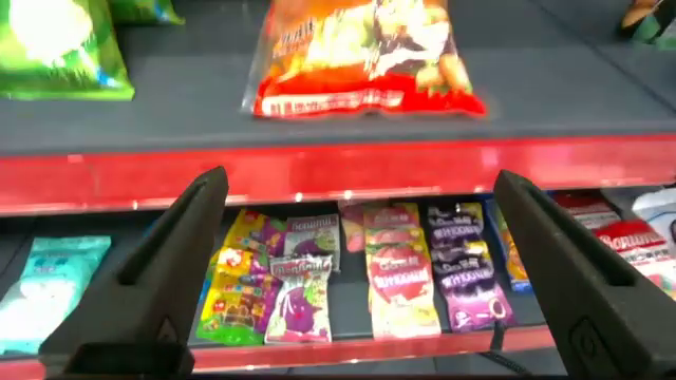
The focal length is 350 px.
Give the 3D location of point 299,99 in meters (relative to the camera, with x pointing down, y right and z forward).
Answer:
(-0.073, -0.028, 0.257)

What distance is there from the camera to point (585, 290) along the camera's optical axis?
79mm

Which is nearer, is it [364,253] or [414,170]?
[414,170]

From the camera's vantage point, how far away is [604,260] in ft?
0.275

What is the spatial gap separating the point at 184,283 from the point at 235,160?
16.4 centimetres

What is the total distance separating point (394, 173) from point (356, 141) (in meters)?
0.036

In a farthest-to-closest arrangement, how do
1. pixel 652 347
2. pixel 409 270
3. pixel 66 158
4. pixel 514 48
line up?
pixel 409 270
pixel 514 48
pixel 66 158
pixel 652 347

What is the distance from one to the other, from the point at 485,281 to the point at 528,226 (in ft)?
1.834

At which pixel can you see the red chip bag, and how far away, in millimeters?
(364, 53), 246 millimeters

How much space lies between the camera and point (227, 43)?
349 mm

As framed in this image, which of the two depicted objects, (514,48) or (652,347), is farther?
(514,48)

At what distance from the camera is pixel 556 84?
0.303 metres

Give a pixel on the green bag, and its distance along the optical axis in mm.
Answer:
[58,48], 264 mm

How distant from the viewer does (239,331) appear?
53.8 cm

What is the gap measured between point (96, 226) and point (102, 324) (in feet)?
2.403

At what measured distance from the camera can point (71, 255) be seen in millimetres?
615

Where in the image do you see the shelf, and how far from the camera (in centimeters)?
(96,169), 24.2 centimeters

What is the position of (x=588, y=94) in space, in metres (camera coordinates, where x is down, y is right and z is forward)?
(-0.089, 0.215, 0.295)

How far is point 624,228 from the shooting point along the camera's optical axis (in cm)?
66.1

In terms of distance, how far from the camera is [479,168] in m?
0.255
